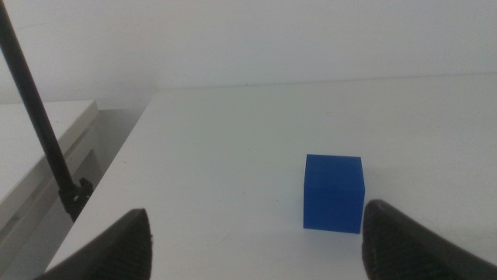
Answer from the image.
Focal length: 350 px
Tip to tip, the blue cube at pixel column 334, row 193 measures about 70 millimetres.
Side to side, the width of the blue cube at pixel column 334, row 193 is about 50 millimetres.
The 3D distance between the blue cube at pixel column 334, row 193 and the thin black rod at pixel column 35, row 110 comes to 348 millimetres.
